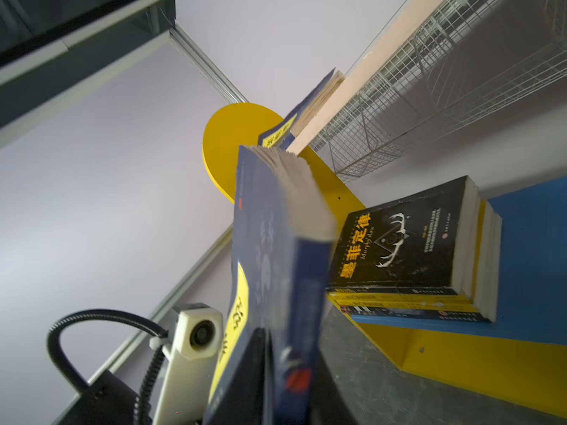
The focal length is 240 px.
What's the distance from my viewpoint to pixel (429, 381)?
Answer:
Estimated at 39.7 centimeters.
What is the distance between the camera and pixel (3, 160)?
Answer:
Close to 57.2 centimeters.
Tell me the distance between the camera and pixel (73, 274).
Answer:
It's roughly 58.2 centimeters from the lens.
Say how far pixel (3, 160) is from pixel (73, 274).
Answer:
The distance is about 31.5 centimeters.
What's the z-distance of pixel (247, 389) from the camera?
Answer:
I'd estimate 6.4 centimeters.
Which is closest to the camera between pixel (491, 364) and pixel (241, 99)?
Answer:
The nearer one is pixel (491, 364).
